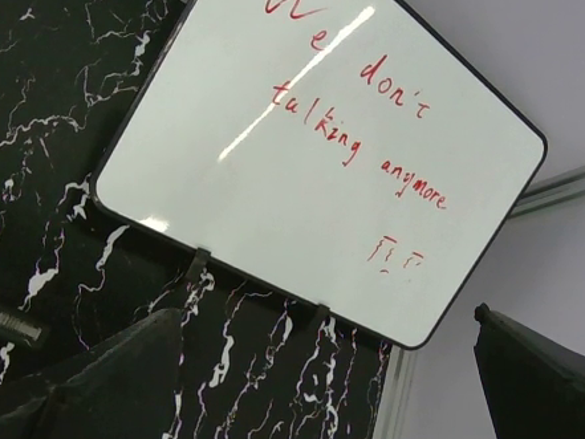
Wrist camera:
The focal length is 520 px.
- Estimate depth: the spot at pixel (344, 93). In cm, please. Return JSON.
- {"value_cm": 49.2}
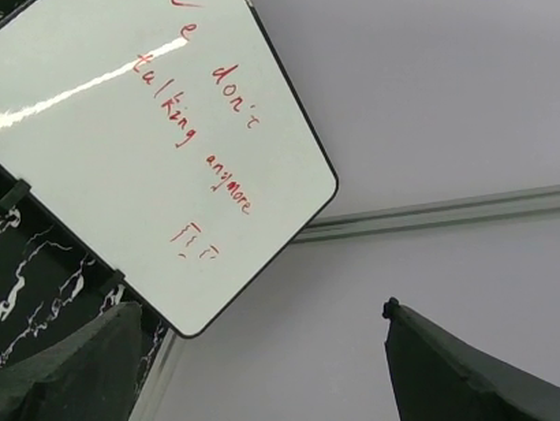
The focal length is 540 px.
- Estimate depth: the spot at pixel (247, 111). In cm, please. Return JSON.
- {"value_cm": 61.1}
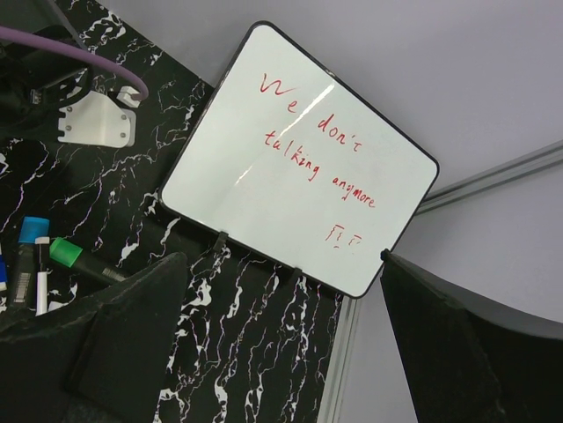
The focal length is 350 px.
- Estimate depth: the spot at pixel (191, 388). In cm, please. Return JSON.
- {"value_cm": 46.8}
